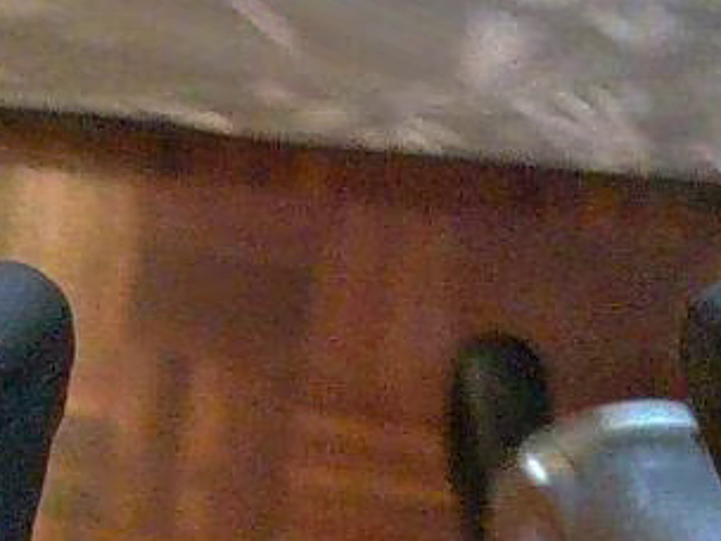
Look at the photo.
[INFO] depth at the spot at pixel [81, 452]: 25.9 inches.
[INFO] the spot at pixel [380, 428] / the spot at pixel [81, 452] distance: 8.3 inches.
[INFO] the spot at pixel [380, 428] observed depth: 25.9 inches.
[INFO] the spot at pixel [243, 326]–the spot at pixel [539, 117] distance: 12.6 inches.
